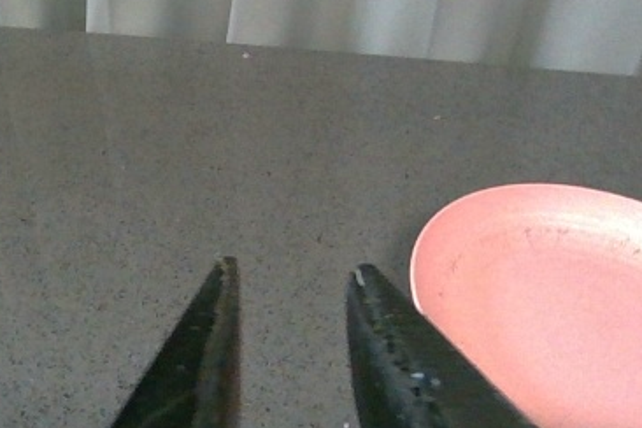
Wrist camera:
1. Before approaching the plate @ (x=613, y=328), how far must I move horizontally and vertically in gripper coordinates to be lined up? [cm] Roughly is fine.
right by 22 centimetres / down by 23 centimetres
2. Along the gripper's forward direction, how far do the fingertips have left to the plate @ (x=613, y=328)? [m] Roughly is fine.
approximately 0.22 metres
